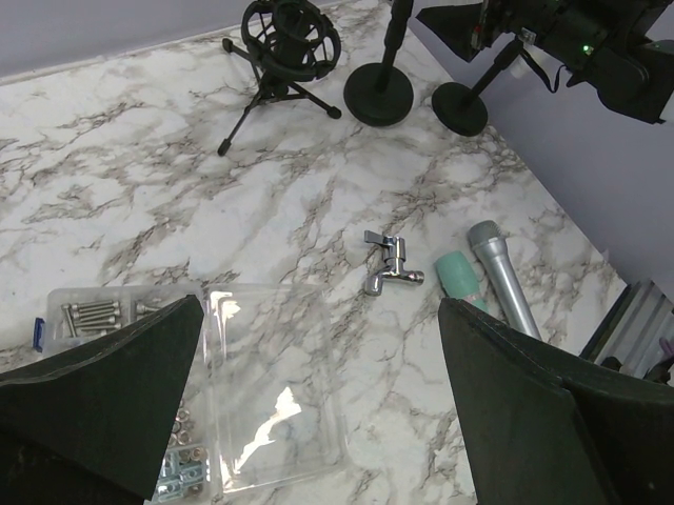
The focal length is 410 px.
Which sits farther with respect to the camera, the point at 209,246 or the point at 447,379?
the point at 447,379

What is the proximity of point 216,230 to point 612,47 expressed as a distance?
1.444 ft

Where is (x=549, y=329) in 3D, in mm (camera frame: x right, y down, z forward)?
(314, 108, 614)

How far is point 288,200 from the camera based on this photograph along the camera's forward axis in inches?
21.12

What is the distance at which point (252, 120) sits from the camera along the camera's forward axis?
56.6 centimetres

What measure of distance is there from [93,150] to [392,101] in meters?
0.432

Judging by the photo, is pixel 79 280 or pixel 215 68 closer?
pixel 79 280

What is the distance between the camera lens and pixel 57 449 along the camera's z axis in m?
0.074

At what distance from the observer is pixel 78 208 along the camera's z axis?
1.439 ft

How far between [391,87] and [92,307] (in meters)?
0.517

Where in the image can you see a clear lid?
[318,304]

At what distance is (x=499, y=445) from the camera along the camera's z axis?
95 millimetres

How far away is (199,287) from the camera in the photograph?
1.484 feet

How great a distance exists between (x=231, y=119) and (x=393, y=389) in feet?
1.338

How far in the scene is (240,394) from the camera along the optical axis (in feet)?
1.397

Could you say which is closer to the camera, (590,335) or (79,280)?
(79,280)

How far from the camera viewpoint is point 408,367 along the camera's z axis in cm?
50.6

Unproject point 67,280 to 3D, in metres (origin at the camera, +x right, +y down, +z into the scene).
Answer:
(-0.272, 0.023, 0.409)
